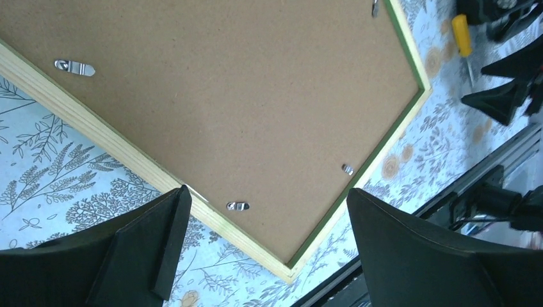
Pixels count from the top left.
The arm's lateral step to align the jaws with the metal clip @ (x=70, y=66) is 137 millimeters to the left.
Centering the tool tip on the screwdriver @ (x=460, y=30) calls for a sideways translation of 284 millimeters to the right.
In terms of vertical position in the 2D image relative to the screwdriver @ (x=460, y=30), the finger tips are further down.
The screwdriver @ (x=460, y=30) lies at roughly 409 millimeters from the camera.
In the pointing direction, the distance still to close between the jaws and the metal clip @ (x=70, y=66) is 86 millimeters.
